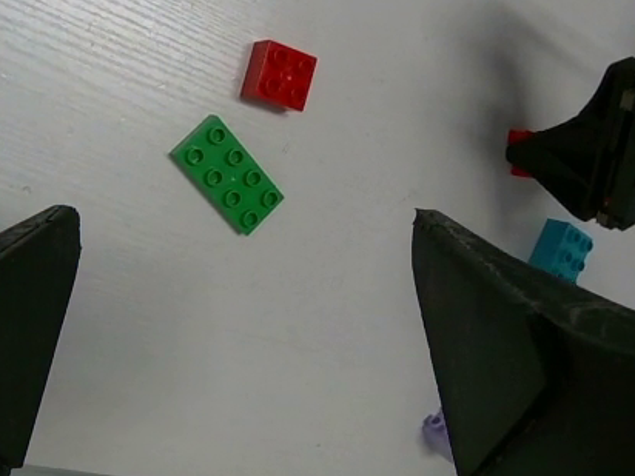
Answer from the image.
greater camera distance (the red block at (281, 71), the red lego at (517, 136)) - The red lego
